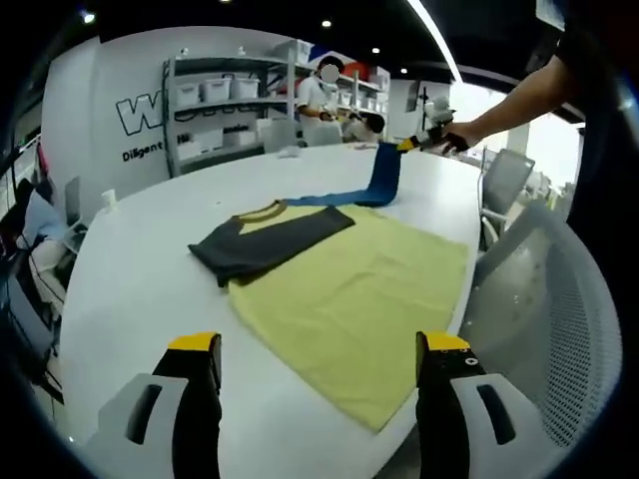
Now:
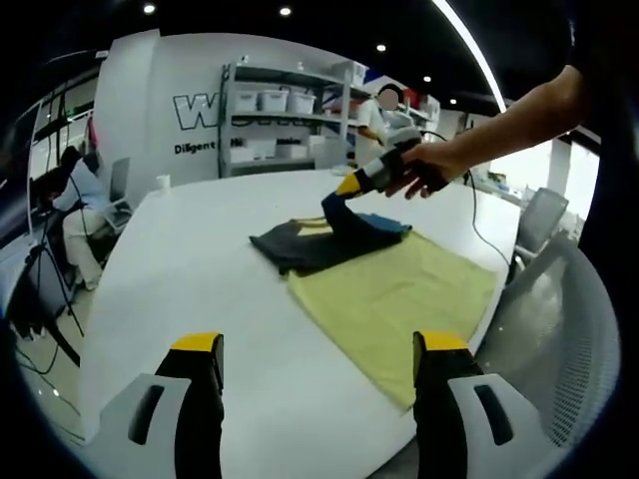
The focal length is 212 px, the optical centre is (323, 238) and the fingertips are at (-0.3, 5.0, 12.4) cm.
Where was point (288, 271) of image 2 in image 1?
[227, 282]
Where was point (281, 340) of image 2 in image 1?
[227, 365]
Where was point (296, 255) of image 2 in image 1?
[236, 261]
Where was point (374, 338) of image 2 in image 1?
[330, 350]
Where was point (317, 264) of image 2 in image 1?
[259, 268]
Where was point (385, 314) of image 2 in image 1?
[341, 317]
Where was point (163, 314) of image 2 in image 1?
[116, 348]
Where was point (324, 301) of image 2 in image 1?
[269, 312]
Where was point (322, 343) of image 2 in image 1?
[271, 363]
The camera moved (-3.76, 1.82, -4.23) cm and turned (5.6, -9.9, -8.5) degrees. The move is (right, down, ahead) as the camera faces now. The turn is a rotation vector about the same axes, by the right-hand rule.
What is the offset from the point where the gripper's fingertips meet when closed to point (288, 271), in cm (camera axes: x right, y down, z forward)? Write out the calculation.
Match in image 1: (227, 282)
Lens distortion: too large to triangulate
Depth ≈ 31.1 cm
Right of the camera ≈ -5.3 cm
Down from the camera ≈ 4.9 cm
Offset = (right, down, depth) − fingertips = (-5.3, 4.9, 31.1) − (-0.3, 5.0, 12.4) = (-5.0, -0.1, 18.7) cm
Between the fingers? no
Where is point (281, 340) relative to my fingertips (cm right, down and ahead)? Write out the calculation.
Match in image 1: (227, 365)
Lens distortion: too large to triangulate
Depth ≈ 21.1 cm
Right of the camera ≈ -4.7 cm
Down from the camera ≈ 11.2 cm
Offset = (right, down, depth) − fingertips = (-4.7, 11.2, 21.1) − (-0.3, 5.0, 12.4) = (-4.4, 6.2, 8.7) cm
Between the fingers? no
